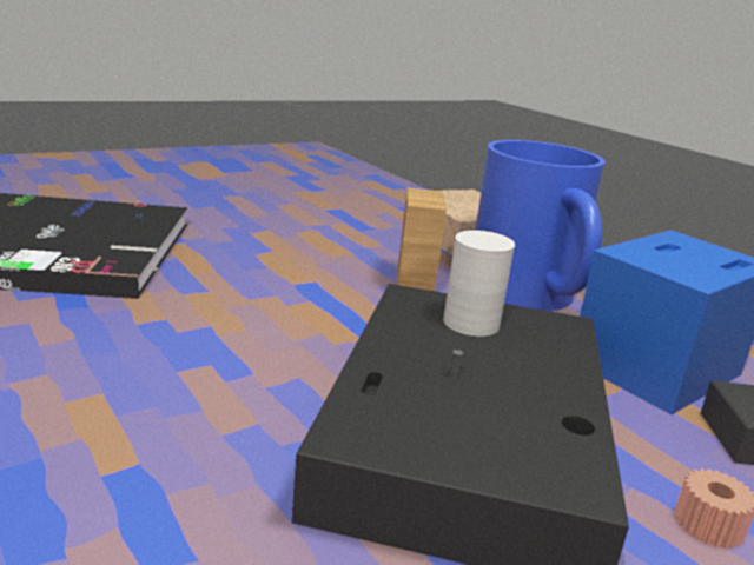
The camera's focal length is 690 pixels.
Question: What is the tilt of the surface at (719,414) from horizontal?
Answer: 90°

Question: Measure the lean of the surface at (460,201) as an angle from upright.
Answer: 90°

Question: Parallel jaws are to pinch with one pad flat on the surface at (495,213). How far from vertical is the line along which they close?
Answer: 90°

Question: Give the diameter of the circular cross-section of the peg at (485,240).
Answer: 1.0 inches

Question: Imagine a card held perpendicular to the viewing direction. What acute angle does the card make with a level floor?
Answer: 67°

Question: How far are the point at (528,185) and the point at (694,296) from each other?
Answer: 4.7 inches

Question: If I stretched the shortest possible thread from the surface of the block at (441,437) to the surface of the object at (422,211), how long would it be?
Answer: 1.9 inches

